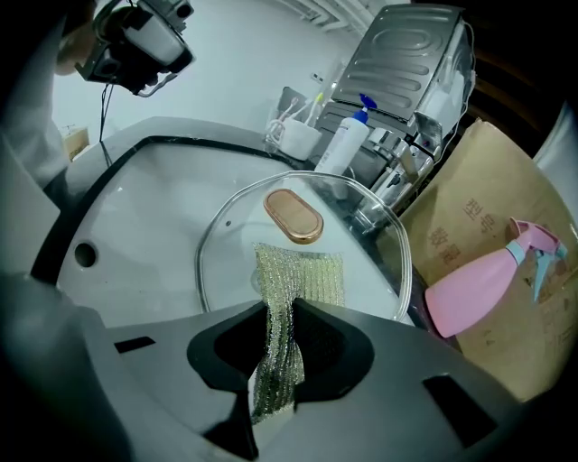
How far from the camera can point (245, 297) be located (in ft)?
0.68

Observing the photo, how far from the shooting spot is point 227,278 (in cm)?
21.0

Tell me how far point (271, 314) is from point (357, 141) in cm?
30.3

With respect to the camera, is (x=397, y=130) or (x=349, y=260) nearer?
(x=349, y=260)

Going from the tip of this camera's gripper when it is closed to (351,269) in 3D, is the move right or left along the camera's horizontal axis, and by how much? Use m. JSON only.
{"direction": "right", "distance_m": 0.091}

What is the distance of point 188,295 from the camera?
0.15 metres

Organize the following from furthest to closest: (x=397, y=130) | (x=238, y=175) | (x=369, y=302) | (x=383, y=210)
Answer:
(x=397, y=130) → (x=238, y=175) → (x=383, y=210) → (x=369, y=302)

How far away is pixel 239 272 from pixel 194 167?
221 mm

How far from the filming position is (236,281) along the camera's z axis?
0.22 meters

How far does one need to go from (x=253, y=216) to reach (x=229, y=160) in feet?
0.43

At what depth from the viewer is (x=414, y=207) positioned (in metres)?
0.21

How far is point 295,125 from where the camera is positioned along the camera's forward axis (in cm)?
28.2

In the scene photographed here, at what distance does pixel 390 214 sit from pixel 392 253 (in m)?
0.06

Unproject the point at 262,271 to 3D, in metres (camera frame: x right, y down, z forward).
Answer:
(-0.019, 0.031, 0.101)

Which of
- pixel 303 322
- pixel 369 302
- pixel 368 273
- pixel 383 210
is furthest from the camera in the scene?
pixel 383 210

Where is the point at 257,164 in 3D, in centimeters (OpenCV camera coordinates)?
(-6.7, -15.0, 28.7)

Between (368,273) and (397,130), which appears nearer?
(368,273)

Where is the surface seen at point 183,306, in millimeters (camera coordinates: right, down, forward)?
(-132, 96, 136)

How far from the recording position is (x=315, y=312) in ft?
0.26

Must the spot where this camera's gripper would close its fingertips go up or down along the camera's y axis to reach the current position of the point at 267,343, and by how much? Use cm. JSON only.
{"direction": "down", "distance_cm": 3.8}

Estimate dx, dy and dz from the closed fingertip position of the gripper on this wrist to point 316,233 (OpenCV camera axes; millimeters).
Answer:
(31, -51, 6)

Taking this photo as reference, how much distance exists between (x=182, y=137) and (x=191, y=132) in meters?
0.05

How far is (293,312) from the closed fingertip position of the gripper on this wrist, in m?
0.02

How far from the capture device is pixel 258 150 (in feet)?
0.90

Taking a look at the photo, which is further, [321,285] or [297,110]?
[297,110]

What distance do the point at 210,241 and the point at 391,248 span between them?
305mm

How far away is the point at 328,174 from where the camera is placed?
244mm
